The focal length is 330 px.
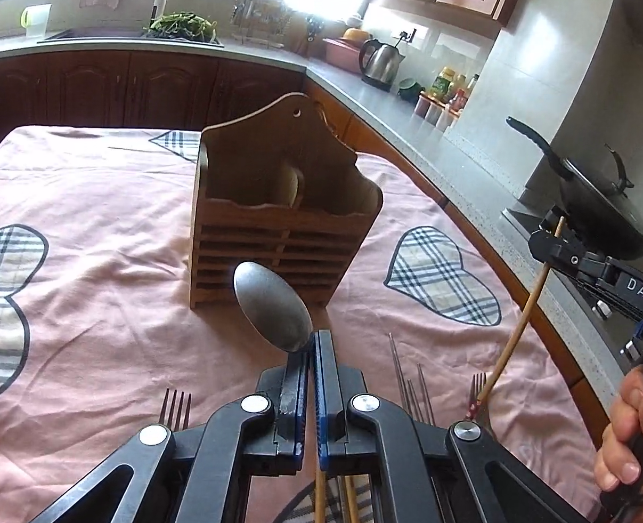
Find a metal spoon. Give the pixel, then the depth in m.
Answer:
[271, 305], 0.105 m

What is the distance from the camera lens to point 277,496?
18.5 cm

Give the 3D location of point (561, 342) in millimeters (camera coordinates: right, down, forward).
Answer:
(387, 130, 415)

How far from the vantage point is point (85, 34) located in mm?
927

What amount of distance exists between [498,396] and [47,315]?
0.46m

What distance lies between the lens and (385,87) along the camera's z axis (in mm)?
1364

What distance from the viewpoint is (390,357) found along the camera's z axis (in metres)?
0.32

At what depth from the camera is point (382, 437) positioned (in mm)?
64

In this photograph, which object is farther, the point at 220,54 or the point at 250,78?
the point at 250,78

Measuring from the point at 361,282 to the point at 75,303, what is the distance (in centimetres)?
30.4

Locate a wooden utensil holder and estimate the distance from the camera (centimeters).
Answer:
(282,225), 24.5 centimeters

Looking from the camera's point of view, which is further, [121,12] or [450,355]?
[121,12]

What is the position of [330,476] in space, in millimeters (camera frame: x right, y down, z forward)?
(8, 160, 208)

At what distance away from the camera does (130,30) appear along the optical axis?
108.2 cm

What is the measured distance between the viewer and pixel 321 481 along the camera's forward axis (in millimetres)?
200

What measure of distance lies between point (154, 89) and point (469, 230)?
1180 millimetres

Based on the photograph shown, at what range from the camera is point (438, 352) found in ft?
1.13

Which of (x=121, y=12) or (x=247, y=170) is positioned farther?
(x=121, y=12)

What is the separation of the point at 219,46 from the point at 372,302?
4.017 ft
